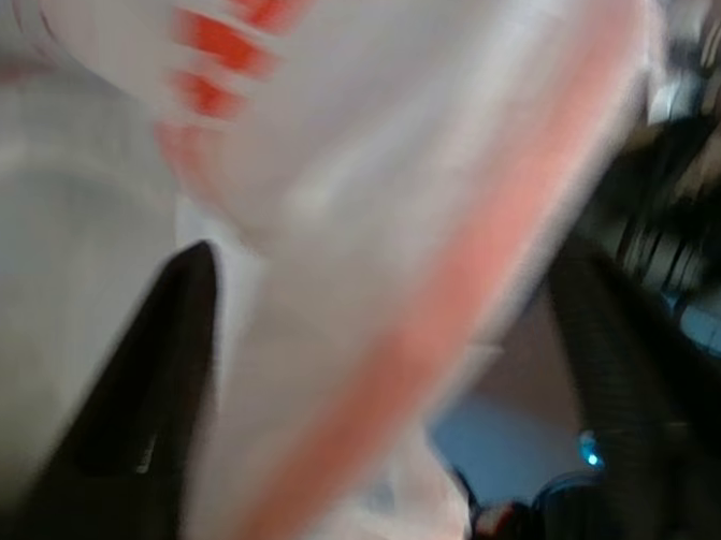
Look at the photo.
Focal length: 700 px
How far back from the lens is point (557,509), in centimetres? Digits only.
58.0
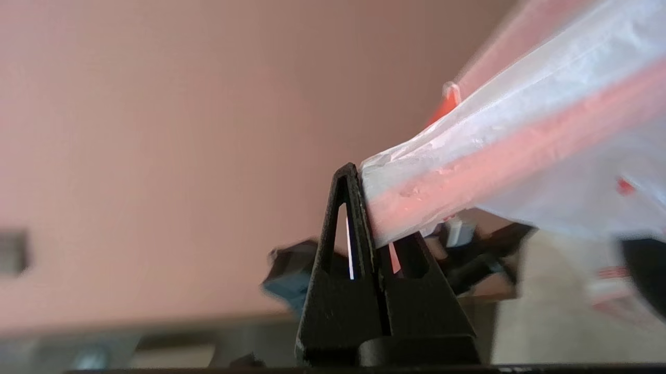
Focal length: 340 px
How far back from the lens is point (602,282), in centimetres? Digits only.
76.1
